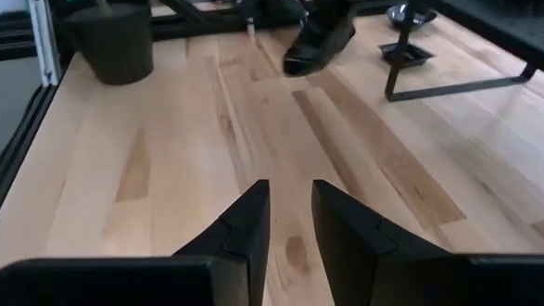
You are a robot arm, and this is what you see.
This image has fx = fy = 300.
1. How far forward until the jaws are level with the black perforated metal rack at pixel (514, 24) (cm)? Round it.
Looks like 15 cm.
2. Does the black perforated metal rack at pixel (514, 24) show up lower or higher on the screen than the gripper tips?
In the picture, the black perforated metal rack at pixel (514, 24) appears higher than the gripper tips.
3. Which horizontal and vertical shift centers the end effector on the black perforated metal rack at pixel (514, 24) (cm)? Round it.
You'd go 18 cm right and 6 cm up.
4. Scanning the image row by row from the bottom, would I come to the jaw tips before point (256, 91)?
Yes.
